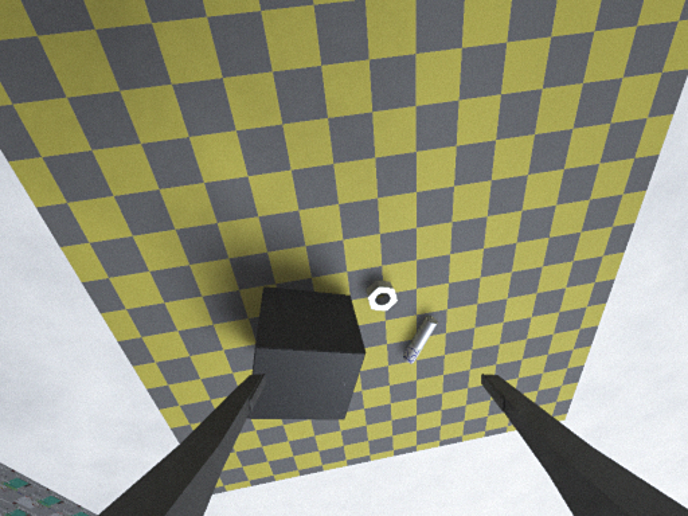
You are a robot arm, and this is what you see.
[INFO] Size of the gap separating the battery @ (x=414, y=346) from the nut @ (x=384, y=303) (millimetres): 36mm
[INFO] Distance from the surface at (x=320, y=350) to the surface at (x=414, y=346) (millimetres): 109mm
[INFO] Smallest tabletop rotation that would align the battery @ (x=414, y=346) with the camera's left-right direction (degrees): 69 degrees
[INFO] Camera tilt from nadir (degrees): 30 degrees
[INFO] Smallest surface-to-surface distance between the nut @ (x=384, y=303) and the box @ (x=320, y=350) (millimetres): 12mm
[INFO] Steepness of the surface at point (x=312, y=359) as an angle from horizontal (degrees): 0 degrees
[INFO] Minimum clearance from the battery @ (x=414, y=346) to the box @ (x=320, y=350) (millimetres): 58mm
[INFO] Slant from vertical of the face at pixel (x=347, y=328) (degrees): 0 degrees
